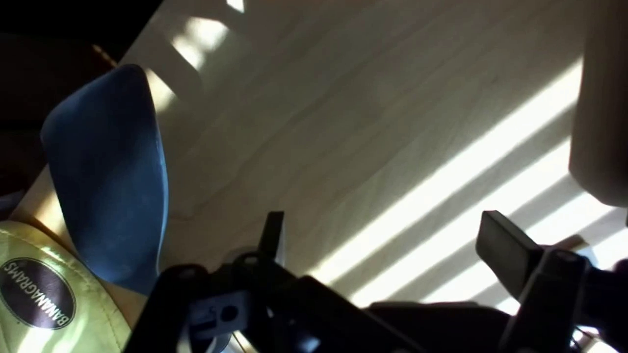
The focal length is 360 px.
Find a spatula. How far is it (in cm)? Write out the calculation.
Pixel: (107, 171)
Edges: (87, 83), (133, 292)
Span in pixels = sqrt((133 - 87)^2 + (292 - 83)^2) = 214 px
True span: about 12.3 cm
Distance from the camera = focal length * true span / span in pixels = 360 * 12.3 / 214 = 20.7 cm
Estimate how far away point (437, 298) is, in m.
0.225
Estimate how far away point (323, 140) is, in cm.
20.1
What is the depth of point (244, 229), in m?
0.225
